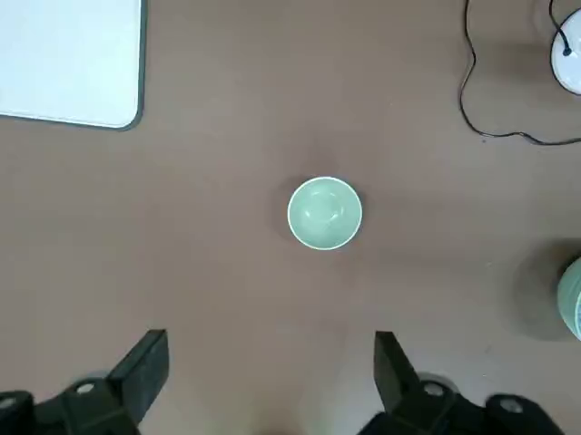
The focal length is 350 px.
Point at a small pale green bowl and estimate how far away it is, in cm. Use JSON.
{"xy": [325, 210], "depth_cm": 61.0}
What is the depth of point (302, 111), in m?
0.592
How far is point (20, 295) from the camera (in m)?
0.655
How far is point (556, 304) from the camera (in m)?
0.656
